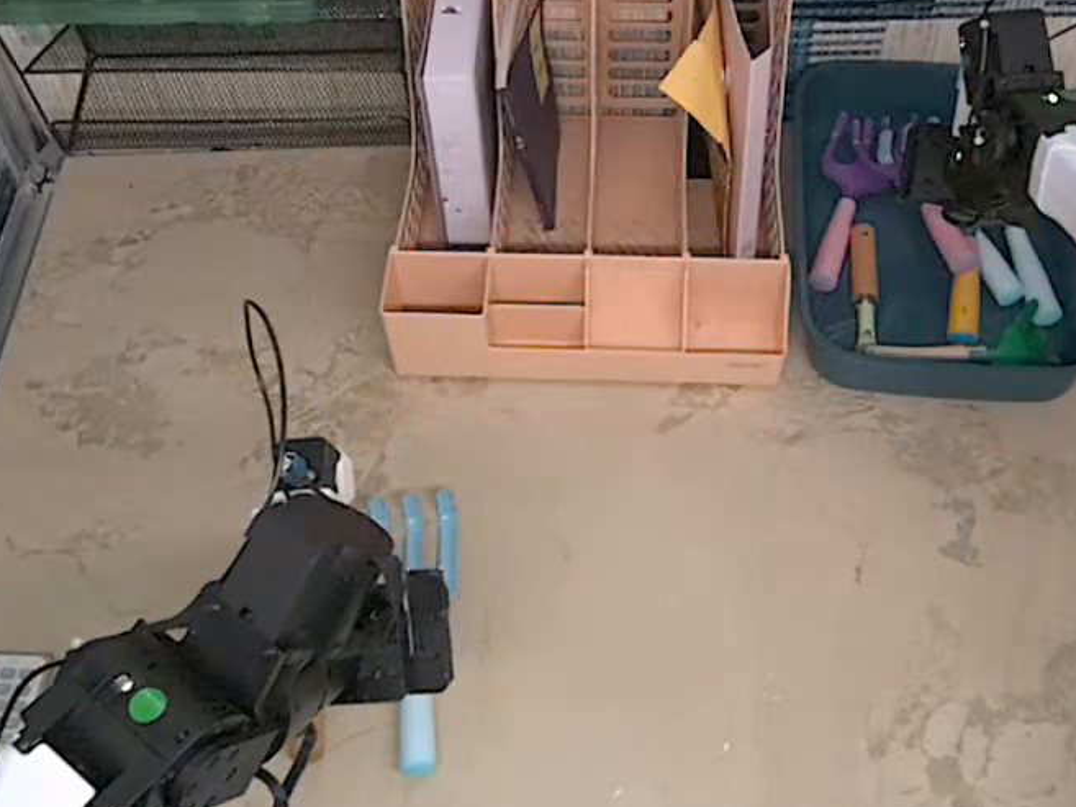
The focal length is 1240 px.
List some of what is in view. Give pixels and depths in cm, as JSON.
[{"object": "pink plastic desk organizer", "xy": [600, 76], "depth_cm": 119.8}, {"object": "black mesh wire shelf", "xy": [303, 20], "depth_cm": 96.3}, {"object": "white book in organizer", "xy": [461, 72], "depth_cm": 98.4}, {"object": "dark thin book", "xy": [533, 94], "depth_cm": 114.1}, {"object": "green trowel wooden handle", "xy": [862, 244], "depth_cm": 111.9}]
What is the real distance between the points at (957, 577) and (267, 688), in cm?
57.7
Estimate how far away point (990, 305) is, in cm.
108.7
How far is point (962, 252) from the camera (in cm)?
107.2
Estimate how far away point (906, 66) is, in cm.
121.4
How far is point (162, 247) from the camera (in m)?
1.16
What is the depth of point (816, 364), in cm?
104.4
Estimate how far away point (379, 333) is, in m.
1.01
